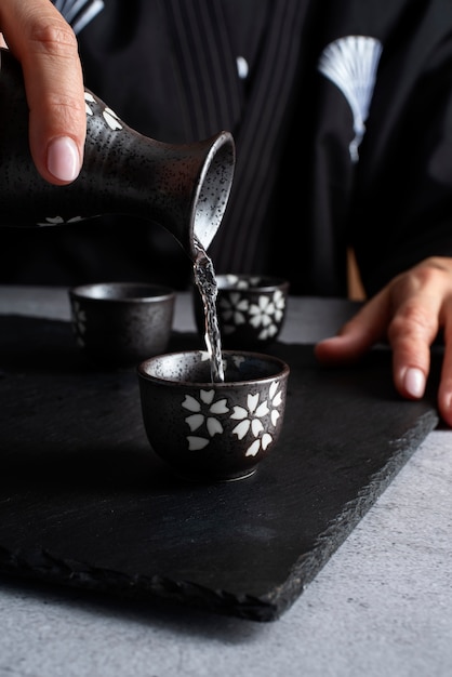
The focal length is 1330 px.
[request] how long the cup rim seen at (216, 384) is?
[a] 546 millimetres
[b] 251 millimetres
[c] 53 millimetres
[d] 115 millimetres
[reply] c
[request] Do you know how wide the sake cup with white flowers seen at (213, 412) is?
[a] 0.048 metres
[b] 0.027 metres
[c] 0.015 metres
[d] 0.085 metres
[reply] a
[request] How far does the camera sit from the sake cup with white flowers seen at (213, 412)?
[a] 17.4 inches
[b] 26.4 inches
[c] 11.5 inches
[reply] a
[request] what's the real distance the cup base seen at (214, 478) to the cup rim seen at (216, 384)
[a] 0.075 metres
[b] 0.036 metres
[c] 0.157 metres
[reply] b
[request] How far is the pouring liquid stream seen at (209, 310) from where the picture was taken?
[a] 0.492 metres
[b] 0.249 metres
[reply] a
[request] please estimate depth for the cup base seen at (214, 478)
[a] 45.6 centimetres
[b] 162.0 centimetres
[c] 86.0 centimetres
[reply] a
